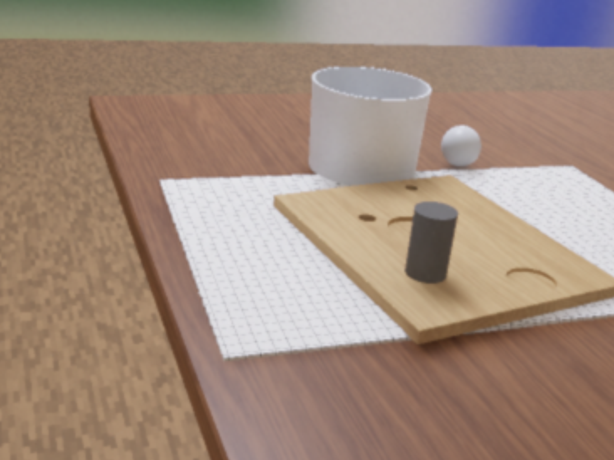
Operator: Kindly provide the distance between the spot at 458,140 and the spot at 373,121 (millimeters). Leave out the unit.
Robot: 118
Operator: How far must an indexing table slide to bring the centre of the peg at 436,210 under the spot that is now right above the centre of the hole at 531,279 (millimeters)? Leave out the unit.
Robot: 77
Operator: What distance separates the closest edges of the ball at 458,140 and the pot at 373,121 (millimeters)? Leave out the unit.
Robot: 31
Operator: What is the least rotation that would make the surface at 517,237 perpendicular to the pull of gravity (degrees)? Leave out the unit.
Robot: 0
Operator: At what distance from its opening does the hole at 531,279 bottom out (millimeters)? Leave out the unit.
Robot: 3
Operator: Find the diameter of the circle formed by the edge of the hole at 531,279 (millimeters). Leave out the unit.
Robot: 36
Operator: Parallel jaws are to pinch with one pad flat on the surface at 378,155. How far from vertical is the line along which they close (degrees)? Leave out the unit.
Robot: 88
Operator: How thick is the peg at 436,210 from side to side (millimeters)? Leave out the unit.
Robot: 30
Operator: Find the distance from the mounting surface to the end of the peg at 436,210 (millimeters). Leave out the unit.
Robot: 48
